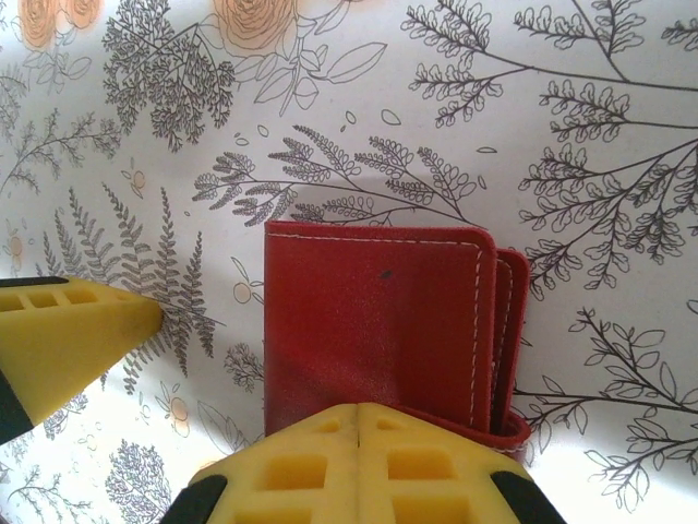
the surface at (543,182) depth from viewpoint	4 inches.
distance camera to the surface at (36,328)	6 inches.
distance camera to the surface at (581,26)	4 inches.
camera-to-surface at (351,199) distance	5 inches.
